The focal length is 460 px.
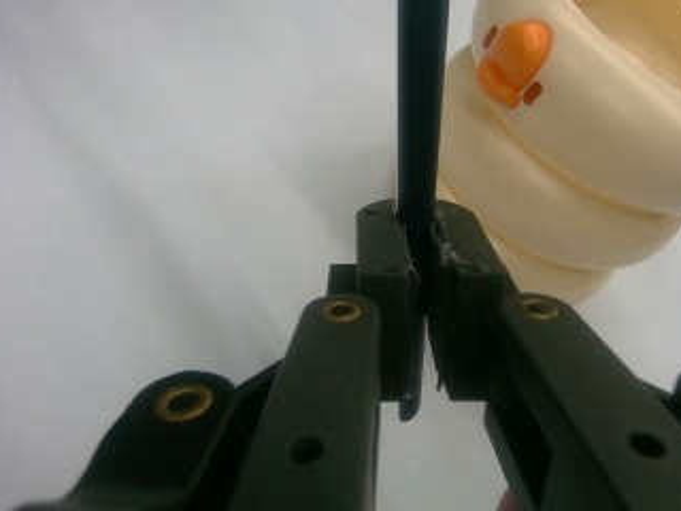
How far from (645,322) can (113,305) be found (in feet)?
0.72

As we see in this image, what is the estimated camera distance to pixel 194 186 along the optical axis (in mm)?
174

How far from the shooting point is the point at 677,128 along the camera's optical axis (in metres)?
0.11

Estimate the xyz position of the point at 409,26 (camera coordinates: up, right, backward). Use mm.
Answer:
(33, 10, -65)

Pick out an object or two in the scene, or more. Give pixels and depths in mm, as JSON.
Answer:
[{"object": "cup", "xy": [609, 160], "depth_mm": 114}, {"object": "pen", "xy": [418, 128], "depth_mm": 73}]

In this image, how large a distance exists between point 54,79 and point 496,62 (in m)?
0.16

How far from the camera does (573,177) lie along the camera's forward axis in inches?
4.92

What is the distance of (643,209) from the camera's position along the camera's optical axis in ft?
0.41

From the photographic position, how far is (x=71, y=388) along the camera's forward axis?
0.13m

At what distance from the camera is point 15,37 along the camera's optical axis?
0.623ft

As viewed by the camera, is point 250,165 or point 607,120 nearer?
point 607,120

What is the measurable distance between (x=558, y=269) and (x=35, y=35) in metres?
0.22

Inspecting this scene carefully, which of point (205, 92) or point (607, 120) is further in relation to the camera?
point (205, 92)

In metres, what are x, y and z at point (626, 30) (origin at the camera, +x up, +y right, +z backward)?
(0.085, 0.109, -0.166)

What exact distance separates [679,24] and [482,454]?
6.56 inches

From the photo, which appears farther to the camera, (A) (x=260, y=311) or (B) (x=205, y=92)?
(B) (x=205, y=92)

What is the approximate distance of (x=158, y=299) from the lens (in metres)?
0.15

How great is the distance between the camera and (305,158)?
19.8 cm
